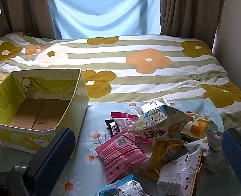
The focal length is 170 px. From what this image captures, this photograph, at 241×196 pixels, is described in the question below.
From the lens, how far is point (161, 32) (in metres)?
1.46

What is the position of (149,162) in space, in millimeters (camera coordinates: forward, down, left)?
(381, 149, -63)

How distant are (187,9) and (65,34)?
4.052 ft

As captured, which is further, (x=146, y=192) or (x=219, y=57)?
(x=219, y=57)

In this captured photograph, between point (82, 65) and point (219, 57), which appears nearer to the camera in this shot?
point (82, 65)

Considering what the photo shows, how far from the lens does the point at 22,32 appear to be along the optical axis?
146.9 centimetres

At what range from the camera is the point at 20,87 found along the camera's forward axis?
604 millimetres

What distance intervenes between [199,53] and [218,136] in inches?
38.72

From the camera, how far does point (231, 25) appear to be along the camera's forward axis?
3.305 feet

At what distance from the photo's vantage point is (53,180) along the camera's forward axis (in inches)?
3.29

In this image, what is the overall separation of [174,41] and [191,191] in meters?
1.21

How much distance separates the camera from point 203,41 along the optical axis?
123.5cm

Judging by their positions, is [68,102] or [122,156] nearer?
[122,156]

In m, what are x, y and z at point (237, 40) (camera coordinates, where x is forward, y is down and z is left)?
(0.952, -0.385, -0.797)

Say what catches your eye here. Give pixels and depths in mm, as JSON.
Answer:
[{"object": "bed", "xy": [135, 68], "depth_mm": 1058}, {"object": "daisy-print tablecloth", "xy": [79, 182], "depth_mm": 391}, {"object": "box", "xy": [33, 136], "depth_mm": 368}, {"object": "white pouch", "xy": [181, 176], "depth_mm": 293}, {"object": "dark chocolate bar", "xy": [114, 128], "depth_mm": 491}, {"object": "yellow wrapper", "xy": [164, 155], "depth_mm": 383}]

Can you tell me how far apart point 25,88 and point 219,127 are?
0.69 meters

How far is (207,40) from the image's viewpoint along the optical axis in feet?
4.42

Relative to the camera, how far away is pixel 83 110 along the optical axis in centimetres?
53.3
